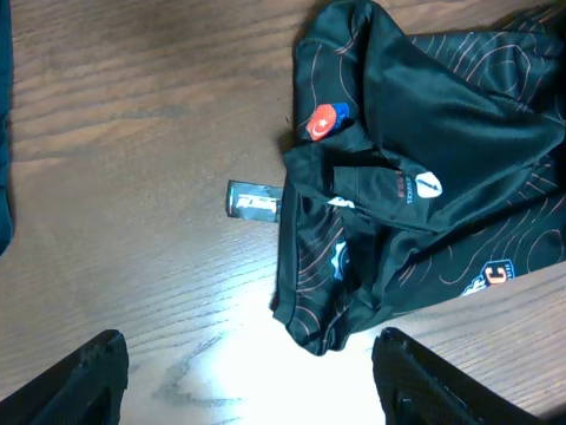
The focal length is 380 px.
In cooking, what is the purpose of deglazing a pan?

To loosen browned bits for a sauce.

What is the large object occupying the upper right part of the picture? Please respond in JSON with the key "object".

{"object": "crumpled dark garment"}

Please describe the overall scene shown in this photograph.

A crumpled dark garment with thin pale lines and several logo patches lies on a wooden surface, with a small dark label protruding from its left side. Two black gripper fingers are visible along the bottom edge, and a bright reflection appears on the wood between them. Another strip of dark material is partly visible at the upper left edge.

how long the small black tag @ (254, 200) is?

4.5 centimetres

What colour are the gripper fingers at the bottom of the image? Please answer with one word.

Black

